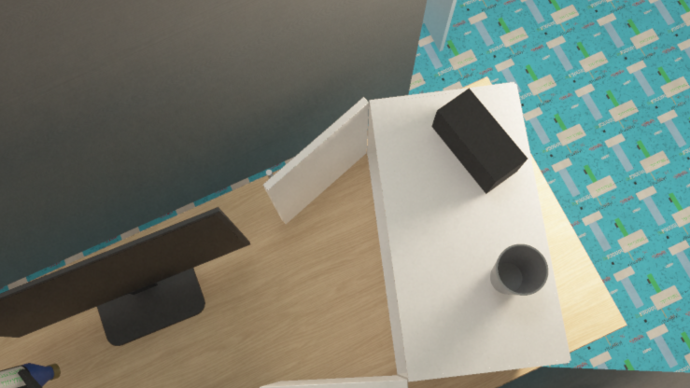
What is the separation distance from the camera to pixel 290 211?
4.443ft

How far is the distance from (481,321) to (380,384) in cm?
19.5

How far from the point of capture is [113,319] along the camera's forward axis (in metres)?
1.359

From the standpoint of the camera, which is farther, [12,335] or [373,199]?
[373,199]

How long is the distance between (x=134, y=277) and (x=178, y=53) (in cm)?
50.3

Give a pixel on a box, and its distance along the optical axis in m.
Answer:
(478, 141), 1.059 m

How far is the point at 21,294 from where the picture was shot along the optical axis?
39.89 inches

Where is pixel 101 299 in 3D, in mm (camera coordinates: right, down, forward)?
(-478, 208, 1255)

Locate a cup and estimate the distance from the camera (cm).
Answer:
(519,270), 108.0 cm

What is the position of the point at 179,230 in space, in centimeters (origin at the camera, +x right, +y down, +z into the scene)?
(-26.5, 5.9, 103.3)

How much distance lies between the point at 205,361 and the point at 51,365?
298 mm

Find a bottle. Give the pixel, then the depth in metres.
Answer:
(2, 386), 1.096 metres

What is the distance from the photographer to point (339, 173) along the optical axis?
1413 mm

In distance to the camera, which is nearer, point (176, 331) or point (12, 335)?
point (12, 335)

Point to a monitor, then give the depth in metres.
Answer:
[110,284], 1.177 metres

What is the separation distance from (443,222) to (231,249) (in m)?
0.440

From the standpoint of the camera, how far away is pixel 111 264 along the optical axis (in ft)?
3.468

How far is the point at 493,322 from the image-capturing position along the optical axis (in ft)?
3.489

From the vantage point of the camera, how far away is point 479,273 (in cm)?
108.4

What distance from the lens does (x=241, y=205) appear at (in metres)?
1.426
